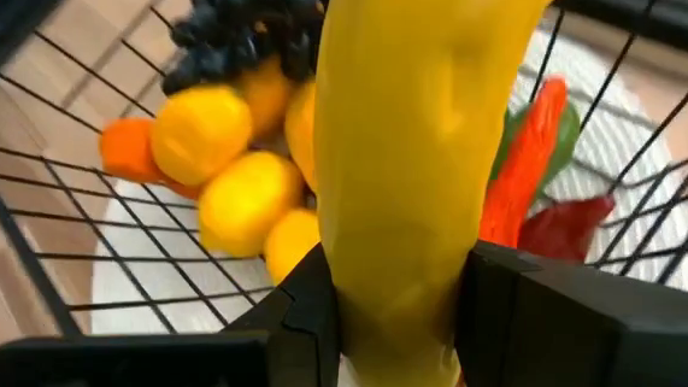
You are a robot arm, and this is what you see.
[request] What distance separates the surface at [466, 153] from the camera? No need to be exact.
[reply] ~0.07m
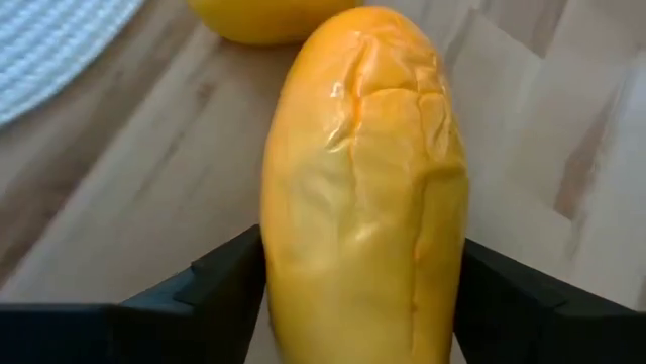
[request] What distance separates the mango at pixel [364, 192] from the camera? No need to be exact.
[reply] ~0.07m
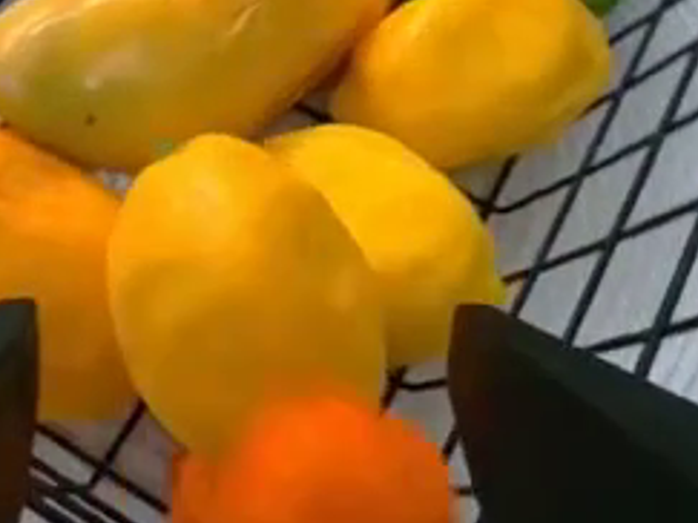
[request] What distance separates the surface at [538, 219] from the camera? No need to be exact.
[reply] ~0.27m
